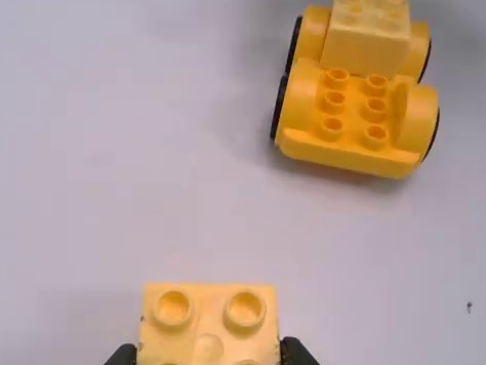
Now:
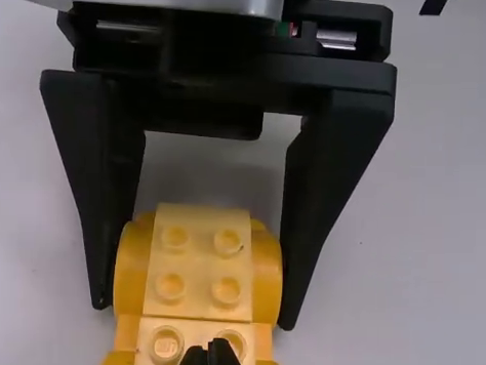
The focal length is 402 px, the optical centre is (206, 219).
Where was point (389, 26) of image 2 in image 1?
moved
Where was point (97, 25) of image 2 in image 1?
out of view
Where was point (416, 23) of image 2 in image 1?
out of view
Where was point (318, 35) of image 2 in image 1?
out of view
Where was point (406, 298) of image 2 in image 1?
out of view
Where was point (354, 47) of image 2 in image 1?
out of view
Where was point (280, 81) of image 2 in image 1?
out of view
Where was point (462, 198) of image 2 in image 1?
out of view
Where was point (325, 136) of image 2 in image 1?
out of view
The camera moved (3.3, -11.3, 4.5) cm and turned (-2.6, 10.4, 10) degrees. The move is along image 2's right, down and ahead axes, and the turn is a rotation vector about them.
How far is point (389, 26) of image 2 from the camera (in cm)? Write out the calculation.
Match in image 1: it moved, so can't triangulate
Depth ≈ 11.5 cm
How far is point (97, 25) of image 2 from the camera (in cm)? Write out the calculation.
Match in image 1: out of view, so can't triangulate
Depth ≈ 11.9 cm
